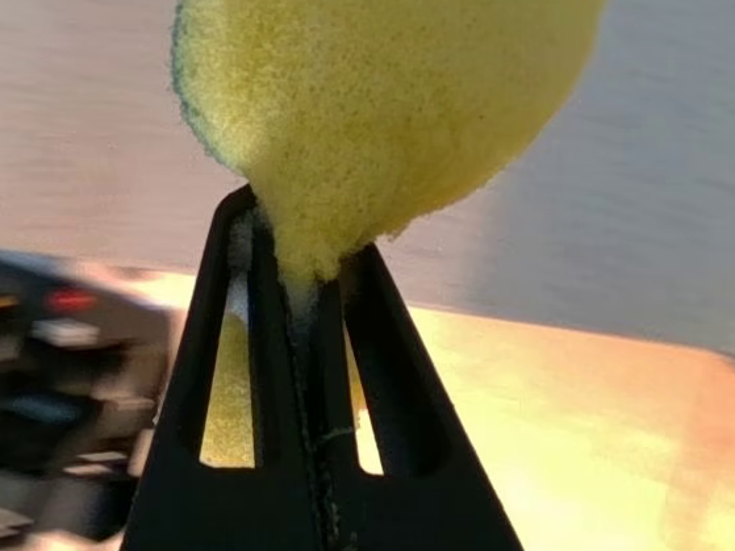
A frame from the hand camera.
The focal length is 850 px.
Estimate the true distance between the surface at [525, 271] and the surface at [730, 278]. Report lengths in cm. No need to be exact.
Somewhere around 7 centimetres.
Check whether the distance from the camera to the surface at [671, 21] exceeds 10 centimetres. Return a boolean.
true
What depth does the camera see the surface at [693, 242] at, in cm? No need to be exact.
It's 32 centimetres away.
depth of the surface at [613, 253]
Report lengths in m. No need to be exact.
Close to 0.32 metres.
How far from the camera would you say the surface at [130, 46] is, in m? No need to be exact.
Roughly 0.28 metres from the viewpoint.
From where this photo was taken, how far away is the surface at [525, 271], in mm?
Somewhere near 315 millimetres.
